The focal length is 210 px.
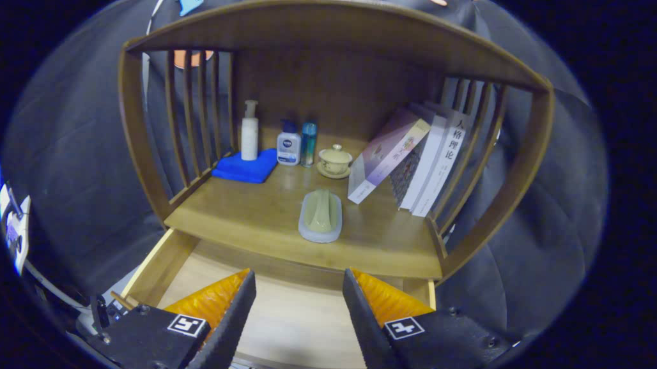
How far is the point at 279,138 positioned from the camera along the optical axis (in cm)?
50.3

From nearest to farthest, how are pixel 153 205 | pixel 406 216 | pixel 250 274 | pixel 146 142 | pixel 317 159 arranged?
1. pixel 250 274
2. pixel 146 142
3. pixel 153 205
4. pixel 406 216
5. pixel 317 159

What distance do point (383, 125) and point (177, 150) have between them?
47.5cm

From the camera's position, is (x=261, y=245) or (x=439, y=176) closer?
(x=261, y=245)

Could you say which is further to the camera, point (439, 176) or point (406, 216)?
point (406, 216)

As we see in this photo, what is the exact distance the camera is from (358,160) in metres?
0.528

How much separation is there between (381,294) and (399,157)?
30.8 cm

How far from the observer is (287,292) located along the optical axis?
1.121 feet

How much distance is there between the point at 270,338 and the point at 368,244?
0.268 meters

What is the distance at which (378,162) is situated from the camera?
391 millimetres

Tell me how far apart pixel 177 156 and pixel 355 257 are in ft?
1.303

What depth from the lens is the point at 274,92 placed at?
46.8 cm

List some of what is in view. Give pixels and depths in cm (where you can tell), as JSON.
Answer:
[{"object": "white pump bottle", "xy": [250, 131], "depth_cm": 49.3}, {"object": "drawer", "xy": [287, 316], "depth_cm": 29.4}, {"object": "cabinet", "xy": [521, 170]}, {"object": "pale green lidded dish", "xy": [321, 214], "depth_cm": 32.5}, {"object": "small white bottle", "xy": [289, 144], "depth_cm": 50.9}, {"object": "small lidded tea cup", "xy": [335, 160], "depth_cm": 48.5}]

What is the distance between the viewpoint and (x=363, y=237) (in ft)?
1.168

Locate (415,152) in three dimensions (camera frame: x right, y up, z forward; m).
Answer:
(0.182, 0.077, 0.396)

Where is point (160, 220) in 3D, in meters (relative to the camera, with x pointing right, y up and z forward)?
(-0.319, -0.077, 0.289)

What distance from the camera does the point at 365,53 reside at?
35.9 cm

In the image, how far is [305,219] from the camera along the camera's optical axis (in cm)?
34.0
